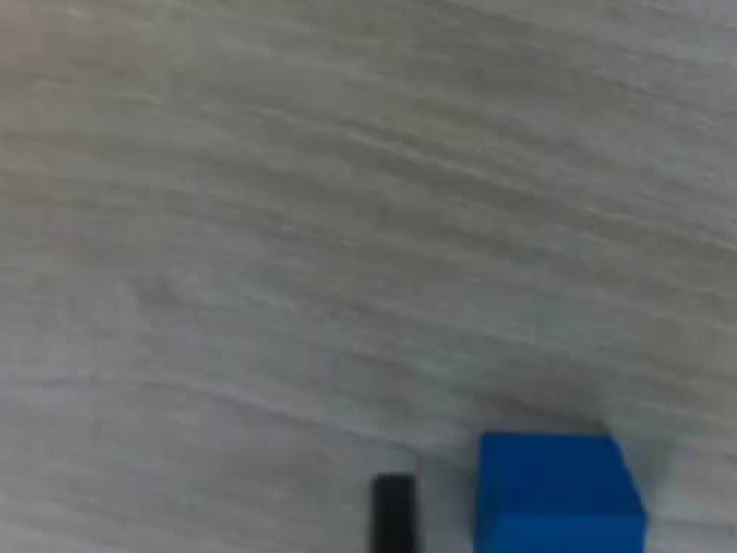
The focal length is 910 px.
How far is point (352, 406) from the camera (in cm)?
17.3
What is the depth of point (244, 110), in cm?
15.6
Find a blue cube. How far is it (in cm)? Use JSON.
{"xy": [559, 499], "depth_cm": 15.4}
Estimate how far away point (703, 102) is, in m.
0.156
